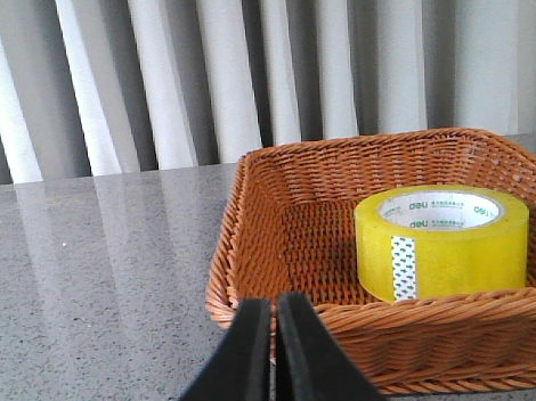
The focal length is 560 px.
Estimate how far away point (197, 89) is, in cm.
76.7
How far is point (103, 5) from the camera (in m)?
0.720
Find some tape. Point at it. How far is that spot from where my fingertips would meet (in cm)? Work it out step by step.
Where the fingertips would meet: pixel (281, 355), depth ≈ 11.6 cm
Tape: pixel (431, 240), depth ≈ 32.4 cm
Ahead = object depth − fingertip depth = 32.4 − 11.6 = 20.8 cm
Right of the fingertips ≈ 8.6 cm
Down from the fingertips ≈ -0.7 cm
Total distance = √(ahead² + right² + down²) = √(20.8² + 8.6² + (-0.7)²) = 22.5 cm
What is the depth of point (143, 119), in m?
0.783
